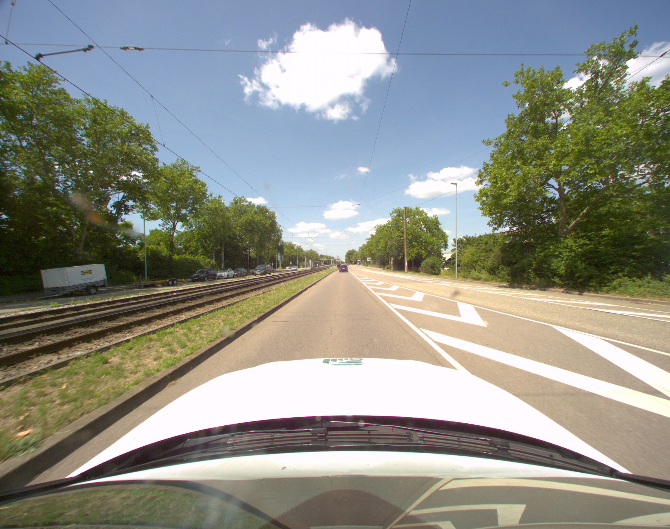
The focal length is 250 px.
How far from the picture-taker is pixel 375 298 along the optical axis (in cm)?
1124

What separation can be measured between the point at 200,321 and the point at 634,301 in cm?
1701

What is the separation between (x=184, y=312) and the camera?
27.3 ft

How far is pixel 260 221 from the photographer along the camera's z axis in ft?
190

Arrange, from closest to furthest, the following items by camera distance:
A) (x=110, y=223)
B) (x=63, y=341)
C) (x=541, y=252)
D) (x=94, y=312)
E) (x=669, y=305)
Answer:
1. (x=63, y=341)
2. (x=94, y=312)
3. (x=669, y=305)
4. (x=541, y=252)
5. (x=110, y=223)

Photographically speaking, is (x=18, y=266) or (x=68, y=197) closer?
(x=18, y=266)

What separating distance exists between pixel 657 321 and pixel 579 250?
29.7ft

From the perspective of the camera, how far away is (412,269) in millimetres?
55843

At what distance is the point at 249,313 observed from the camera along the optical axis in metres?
7.32

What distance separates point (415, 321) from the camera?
21.9ft

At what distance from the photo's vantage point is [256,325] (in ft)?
21.3

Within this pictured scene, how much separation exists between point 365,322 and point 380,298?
4.77 meters

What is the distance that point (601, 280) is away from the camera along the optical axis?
13012 mm

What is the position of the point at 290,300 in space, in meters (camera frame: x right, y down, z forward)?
(-2.09, 1.59, 10.66)

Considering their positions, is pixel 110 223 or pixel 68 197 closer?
pixel 68 197

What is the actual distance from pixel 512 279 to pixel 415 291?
31.8 feet

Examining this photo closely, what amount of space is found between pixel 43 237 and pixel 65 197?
326cm

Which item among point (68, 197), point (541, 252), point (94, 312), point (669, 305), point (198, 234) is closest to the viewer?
point (94, 312)

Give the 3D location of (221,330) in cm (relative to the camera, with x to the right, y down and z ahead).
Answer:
(-251, 142, 533)

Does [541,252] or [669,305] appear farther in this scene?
[541,252]

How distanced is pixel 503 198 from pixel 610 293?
7017 mm

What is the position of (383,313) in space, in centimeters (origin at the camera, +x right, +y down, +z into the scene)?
(133, 154, 769)

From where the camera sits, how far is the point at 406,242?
51333mm
